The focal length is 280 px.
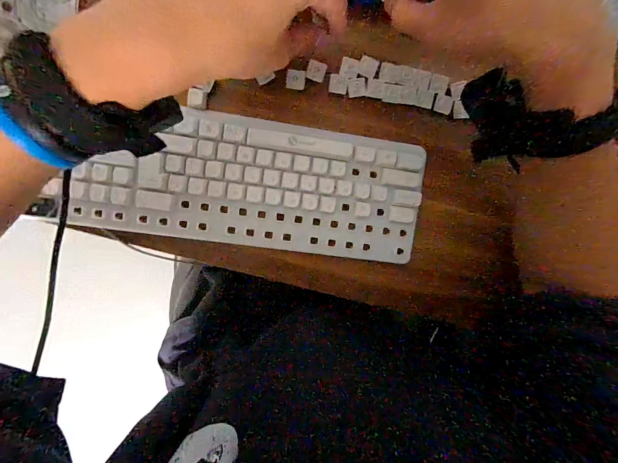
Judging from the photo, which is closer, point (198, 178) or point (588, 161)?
point (198, 178)

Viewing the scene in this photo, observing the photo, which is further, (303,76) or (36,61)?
(303,76)

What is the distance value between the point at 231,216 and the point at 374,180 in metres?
0.153

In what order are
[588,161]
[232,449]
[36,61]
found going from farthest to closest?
1. [588,161]
2. [232,449]
3. [36,61]

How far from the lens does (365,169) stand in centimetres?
29.8

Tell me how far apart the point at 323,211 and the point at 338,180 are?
35 mm

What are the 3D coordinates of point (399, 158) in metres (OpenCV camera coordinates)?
(0.095, -0.077, 0.298)

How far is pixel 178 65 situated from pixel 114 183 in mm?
165

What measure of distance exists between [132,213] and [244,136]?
0.134m

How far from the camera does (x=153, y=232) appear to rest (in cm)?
28.6

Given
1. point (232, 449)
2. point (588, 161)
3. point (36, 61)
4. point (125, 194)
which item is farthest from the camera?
point (588, 161)

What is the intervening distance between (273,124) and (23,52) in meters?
0.177

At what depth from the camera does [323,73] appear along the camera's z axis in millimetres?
285

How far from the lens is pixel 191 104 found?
274 mm

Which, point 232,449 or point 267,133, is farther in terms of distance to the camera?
point 267,133

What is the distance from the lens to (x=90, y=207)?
0.274 m

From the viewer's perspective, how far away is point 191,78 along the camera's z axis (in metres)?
0.167

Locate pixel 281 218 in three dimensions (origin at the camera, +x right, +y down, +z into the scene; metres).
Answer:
(-0.028, -0.013, 0.293)

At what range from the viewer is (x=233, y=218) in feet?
0.950

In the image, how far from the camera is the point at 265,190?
288 millimetres

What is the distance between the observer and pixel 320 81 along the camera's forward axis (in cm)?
28.8

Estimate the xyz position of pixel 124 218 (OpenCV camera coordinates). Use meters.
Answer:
(-0.181, -0.012, 0.280)

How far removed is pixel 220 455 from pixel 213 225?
0.638ft
